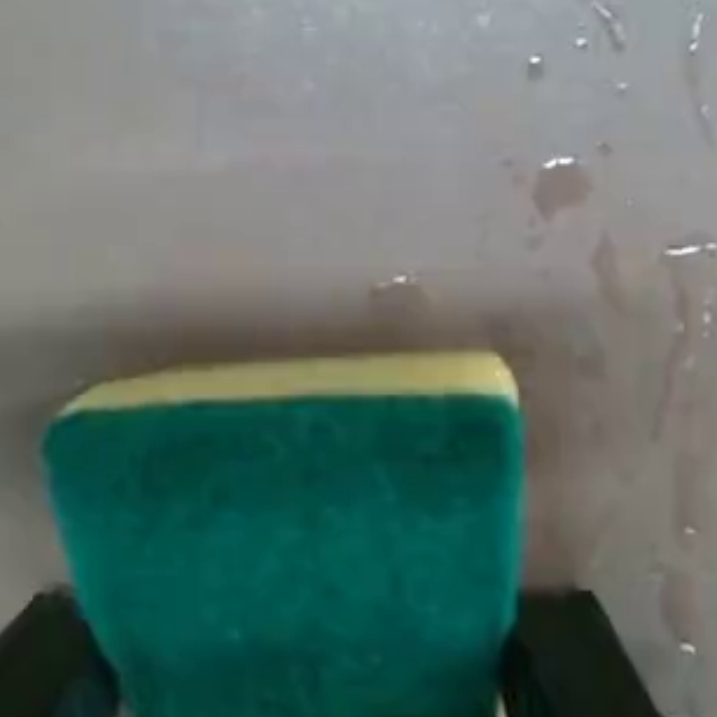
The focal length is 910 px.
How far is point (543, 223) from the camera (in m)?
0.15
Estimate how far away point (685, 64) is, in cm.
14.3
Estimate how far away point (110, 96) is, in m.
0.14
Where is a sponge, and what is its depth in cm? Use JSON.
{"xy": [293, 531], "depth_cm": 12.1}
